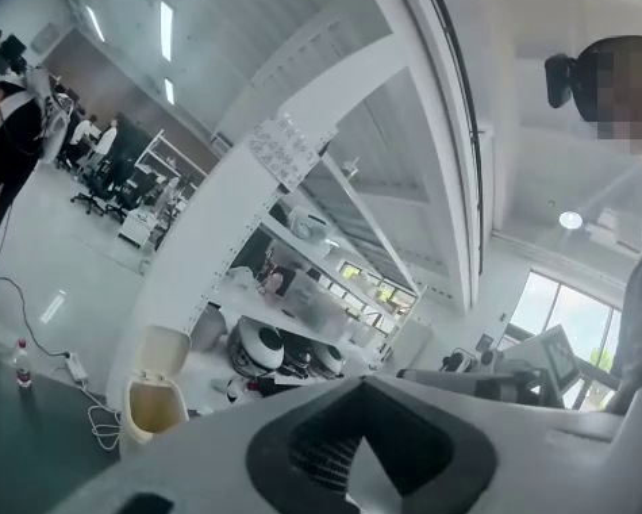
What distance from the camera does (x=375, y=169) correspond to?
96.66 inches

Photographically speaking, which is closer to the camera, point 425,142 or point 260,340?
point 260,340

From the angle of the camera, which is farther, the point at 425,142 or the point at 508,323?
the point at 508,323

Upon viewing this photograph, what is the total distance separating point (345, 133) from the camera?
2.217m

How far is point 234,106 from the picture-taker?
2.868 metres

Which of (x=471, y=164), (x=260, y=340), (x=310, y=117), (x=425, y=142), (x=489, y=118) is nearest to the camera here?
(x=310, y=117)

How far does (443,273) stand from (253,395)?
317.6 cm

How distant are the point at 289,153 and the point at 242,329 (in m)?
1.018

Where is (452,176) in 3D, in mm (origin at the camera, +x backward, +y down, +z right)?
(-1564, -757, 1145)

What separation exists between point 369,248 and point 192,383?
1.759 metres

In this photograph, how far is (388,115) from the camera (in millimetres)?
1618

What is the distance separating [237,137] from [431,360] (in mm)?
6246

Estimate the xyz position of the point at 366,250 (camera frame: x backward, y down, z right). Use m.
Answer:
(-1.979, -0.065, 0.449)

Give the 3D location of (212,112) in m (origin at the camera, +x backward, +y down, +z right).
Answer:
(-3.446, -2.773, -2.148)

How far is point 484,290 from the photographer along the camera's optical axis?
3.837 metres

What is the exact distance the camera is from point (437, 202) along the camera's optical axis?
1.803 m

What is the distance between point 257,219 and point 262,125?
38.5 cm

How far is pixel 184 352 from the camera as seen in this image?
0.643 meters

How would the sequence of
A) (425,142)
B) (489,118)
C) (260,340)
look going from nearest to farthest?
(260,340), (425,142), (489,118)

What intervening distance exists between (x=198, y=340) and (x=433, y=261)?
3462mm

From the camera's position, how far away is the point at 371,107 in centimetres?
166.8

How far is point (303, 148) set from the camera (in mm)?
828

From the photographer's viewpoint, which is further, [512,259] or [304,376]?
[512,259]
